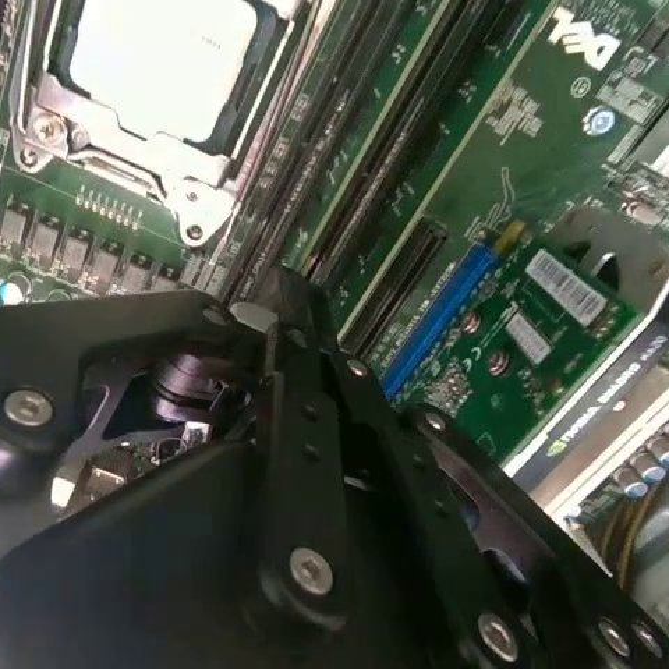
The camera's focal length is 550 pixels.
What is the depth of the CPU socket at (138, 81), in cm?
15.3
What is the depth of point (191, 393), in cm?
11.6
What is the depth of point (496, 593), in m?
0.07
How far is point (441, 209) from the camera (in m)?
0.17
